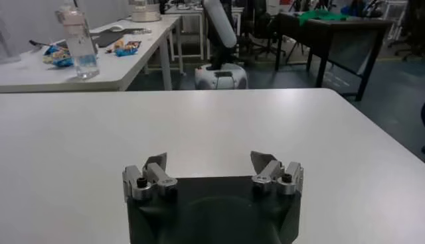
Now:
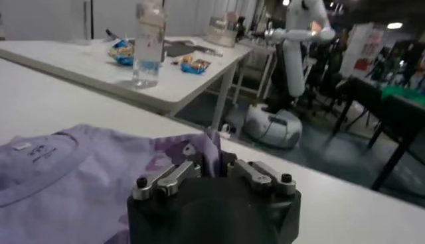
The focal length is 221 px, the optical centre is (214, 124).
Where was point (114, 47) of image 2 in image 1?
[46, 54]
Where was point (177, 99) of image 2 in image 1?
[120, 78]
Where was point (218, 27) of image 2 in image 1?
[138, 4]
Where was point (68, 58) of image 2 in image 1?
[10, 76]
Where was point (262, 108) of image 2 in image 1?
[207, 68]
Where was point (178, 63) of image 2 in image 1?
[111, 50]
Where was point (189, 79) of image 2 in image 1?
[126, 61]
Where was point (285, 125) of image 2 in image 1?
[231, 76]
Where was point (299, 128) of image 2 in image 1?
[243, 74]
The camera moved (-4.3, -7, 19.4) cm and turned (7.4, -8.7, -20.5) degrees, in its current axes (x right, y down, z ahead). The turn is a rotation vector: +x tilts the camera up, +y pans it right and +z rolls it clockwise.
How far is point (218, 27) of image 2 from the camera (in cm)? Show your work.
Same point in image 1: (138, 4)
Lens distortion: small
Without the rotation = (138, 4) rotated by (-7.4, 8.7, 20.5) degrees = (214, 29)
Parallax in x = 214 - 218 = -4 px, too small to triangulate
Depth ≈ 196.8 cm
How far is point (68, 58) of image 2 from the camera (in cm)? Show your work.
Same point in image 1: (10, 76)
Lens distortion: small
Without the rotation = (10, 76) rotated by (-7.4, 8.7, 20.5) degrees = (90, 55)
Parallax in x = 90 - 68 = 22 px
Pixels from centre = 90 - 214 = -124 px
Depth = (focal length * move right - pixels from centre * move ahead) / parallax = (221 * (-4.3) - (-124) * 19.4) / 22 = (-950.3 - (-2405.6)) / 22 = 1455.3 / 22 = 66.1 cm
